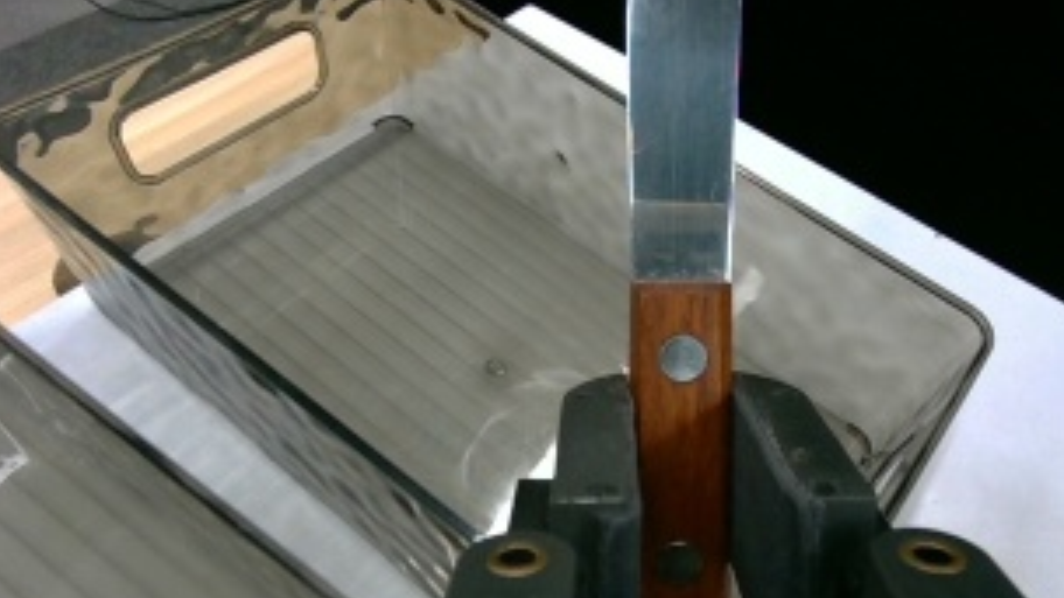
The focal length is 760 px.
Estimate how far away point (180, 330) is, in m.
0.206
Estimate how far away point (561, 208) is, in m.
0.319
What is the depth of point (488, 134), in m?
0.321
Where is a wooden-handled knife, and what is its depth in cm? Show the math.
Location: (680, 491)
Endpoints: (631, 384), (733, 385)
Size in the image = √((733 - 631)² + (385 - 384)²) = 102 px
Real size ≈ 1.2 cm
Distance from the camera = focal length × real size / size in the image = 760 × 1.2 / 102 = 8.9 cm
